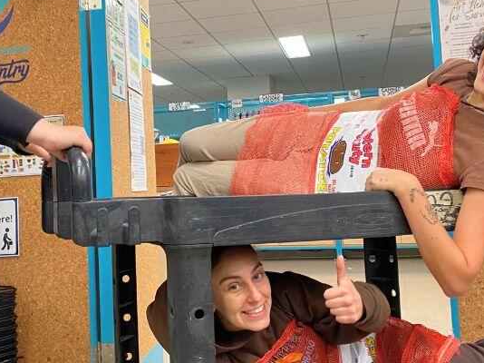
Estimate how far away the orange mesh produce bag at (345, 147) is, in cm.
108.5
